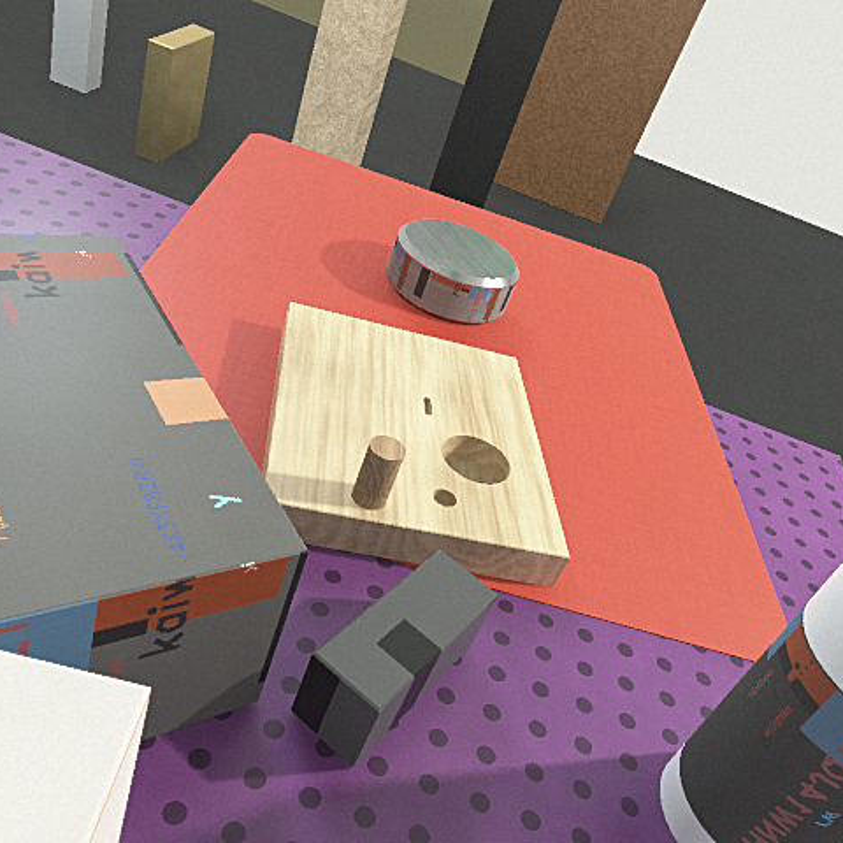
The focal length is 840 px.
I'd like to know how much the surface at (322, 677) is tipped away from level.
Roughly 89°

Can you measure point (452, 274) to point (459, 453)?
Roughly 147mm

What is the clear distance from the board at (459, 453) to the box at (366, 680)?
Roughly 22mm

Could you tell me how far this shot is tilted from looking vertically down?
Roughly 56°

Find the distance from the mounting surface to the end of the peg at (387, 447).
Roughly 28mm

